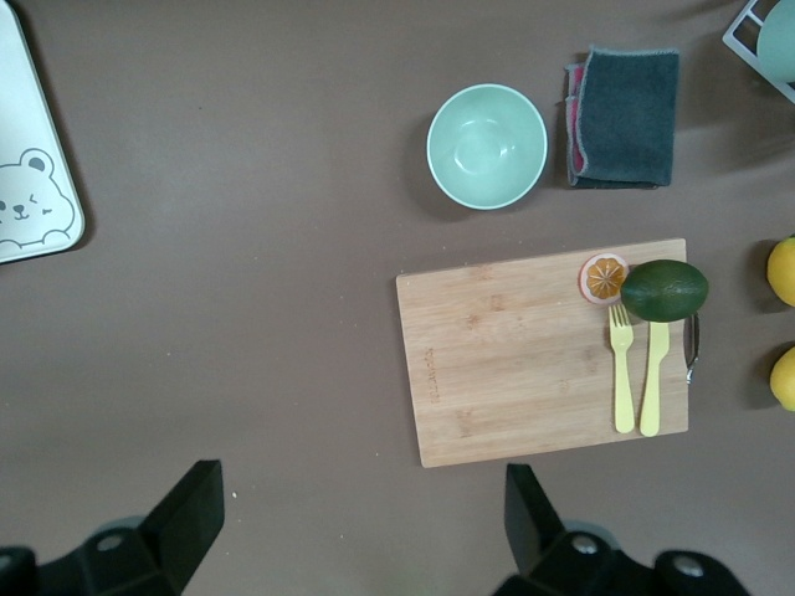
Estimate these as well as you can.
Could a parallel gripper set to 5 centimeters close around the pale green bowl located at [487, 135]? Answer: no
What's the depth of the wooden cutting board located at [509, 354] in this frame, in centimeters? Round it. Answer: around 56 centimeters
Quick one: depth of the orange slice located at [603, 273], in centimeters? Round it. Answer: around 54 centimeters
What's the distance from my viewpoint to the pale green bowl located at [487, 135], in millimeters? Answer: around 510 millimeters
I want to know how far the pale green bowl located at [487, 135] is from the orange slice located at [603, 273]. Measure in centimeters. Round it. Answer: around 20 centimeters
